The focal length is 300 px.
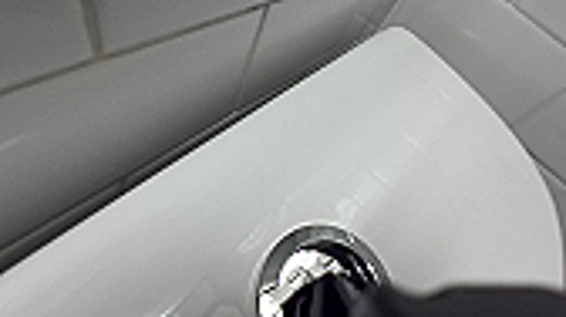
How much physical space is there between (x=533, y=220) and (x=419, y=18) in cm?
20.6

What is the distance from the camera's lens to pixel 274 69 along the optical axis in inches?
8.41

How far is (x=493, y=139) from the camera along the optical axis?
0.703 feet

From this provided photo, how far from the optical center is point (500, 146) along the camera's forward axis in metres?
0.21

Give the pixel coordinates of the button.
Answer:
(315,257)

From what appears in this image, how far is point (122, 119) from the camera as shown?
0.13 metres

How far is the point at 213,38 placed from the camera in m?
0.14

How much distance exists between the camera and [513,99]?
10.56 inches

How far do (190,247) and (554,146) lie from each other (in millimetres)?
319

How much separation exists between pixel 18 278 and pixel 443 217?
19.2cm

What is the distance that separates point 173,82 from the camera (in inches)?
5.52

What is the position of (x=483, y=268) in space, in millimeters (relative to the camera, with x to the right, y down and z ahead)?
(104, 51, 152)

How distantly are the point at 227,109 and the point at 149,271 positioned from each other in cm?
11.7

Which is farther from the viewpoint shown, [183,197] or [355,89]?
[355,89]

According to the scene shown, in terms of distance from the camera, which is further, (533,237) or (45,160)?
(533,237)

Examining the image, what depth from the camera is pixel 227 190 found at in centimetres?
14.0

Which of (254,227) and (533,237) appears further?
(533,237)

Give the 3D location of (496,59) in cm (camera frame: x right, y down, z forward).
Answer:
(19.1, -9.5, 26.3)
